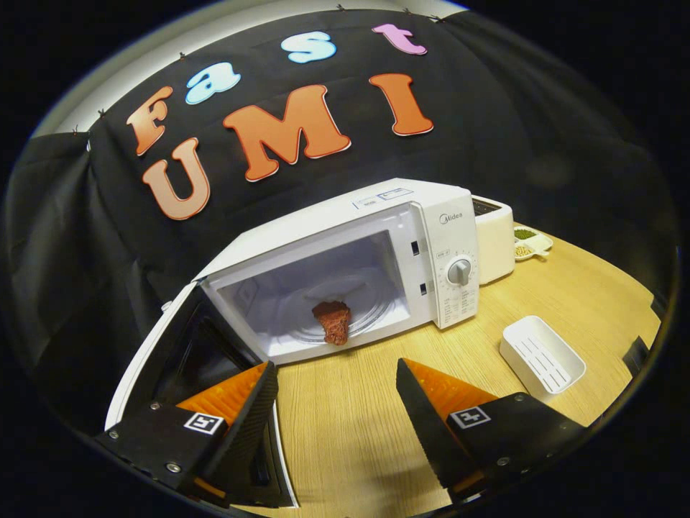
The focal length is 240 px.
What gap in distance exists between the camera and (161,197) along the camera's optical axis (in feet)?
2.138

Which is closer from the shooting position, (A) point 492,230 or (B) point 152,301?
(A) point 492,230

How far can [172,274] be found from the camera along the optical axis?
2.614ft

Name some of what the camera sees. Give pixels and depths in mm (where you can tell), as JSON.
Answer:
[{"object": "white microwave", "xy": [439, 216], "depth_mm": 266}, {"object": "white appliance", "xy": [494, 241], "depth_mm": 376}, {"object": "wooden table", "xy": [353, 424], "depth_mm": 241}, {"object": "small dish", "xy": [530, 243], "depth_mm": 469}, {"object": "empty white ribbed tray", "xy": [542, 357]}]

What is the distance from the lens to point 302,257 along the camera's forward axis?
0.288m

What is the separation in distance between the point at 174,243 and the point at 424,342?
911 millimetres

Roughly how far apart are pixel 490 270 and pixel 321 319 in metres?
0.344

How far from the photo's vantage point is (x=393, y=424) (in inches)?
8.94

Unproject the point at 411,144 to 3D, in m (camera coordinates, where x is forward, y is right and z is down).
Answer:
(0.646, 0.215, -0.418)

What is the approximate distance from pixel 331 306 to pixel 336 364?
0.399 ft

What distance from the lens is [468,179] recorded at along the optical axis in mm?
705

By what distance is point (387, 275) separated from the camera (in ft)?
1.614

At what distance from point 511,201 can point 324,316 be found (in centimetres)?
87.2

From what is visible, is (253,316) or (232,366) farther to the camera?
(253,316)

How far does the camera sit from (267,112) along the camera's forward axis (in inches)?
22.19

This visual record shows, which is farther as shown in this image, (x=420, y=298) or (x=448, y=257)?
(x=420, y=298)

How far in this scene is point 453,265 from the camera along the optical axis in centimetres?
29.3

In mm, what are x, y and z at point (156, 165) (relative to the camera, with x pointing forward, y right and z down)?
(590, -686, -413)
